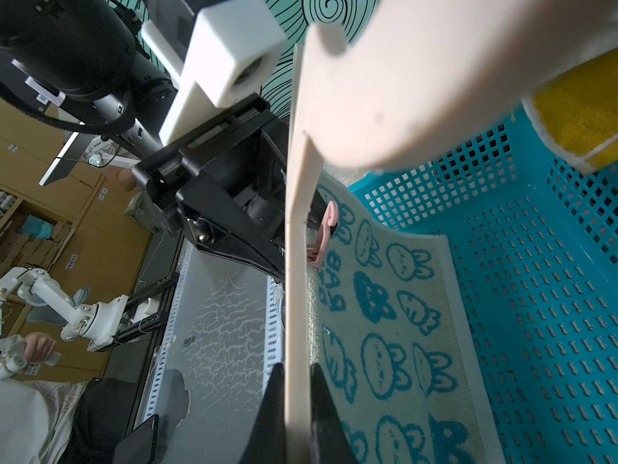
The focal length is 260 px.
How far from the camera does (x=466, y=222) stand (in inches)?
14.47

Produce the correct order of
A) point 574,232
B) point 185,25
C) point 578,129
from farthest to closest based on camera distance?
1. point 574,232
2. point 578,129
3. point 185,25

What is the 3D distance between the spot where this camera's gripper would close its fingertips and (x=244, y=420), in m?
0.409

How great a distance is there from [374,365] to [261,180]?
0.485 ft

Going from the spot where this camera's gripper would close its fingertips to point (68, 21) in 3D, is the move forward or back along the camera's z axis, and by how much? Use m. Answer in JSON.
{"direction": "forward", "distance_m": 0.027}

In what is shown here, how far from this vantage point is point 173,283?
76.2cm

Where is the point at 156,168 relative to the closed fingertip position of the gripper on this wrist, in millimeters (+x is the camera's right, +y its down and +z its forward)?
(-82, -84, 49)

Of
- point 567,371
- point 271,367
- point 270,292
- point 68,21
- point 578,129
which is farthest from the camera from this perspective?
point 270,292

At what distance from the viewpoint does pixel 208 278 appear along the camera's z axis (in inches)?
26.12

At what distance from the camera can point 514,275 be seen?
0.311 metres

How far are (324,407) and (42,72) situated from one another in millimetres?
214

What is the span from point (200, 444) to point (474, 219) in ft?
1.801

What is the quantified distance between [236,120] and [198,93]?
51 mm

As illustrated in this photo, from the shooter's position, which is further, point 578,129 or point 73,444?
point 73,444

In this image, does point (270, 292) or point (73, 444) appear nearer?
point (270, 292)

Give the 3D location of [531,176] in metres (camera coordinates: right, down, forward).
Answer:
(0.266, -0.062, 0.331)

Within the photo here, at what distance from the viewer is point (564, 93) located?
0.228 meters

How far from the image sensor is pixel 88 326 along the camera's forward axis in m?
0.772

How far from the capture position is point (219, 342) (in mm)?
533

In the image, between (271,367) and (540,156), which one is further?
(271,367)

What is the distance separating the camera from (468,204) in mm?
373

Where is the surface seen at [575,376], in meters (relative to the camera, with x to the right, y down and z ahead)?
(0.237, 0.121, 0.251)

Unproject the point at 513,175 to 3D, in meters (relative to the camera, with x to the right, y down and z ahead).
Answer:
(0.251, -0.066, 0.341)

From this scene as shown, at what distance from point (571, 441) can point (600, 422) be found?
1.03 inches

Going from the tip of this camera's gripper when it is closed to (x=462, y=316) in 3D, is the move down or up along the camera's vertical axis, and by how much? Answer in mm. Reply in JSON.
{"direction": "down", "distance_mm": 36}

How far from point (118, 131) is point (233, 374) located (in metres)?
0.427

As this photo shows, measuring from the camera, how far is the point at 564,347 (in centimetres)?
26.4
